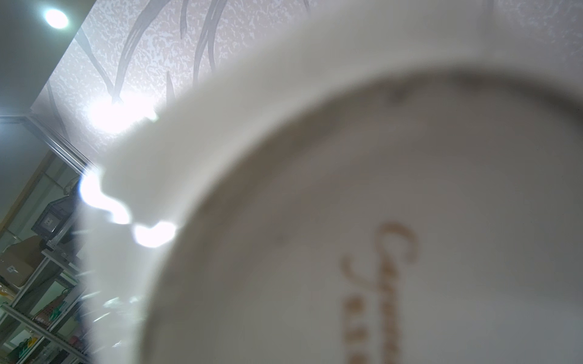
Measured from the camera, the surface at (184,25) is 547 mm away.
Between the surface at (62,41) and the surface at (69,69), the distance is 67 mm.
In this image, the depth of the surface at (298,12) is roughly 535 mm.
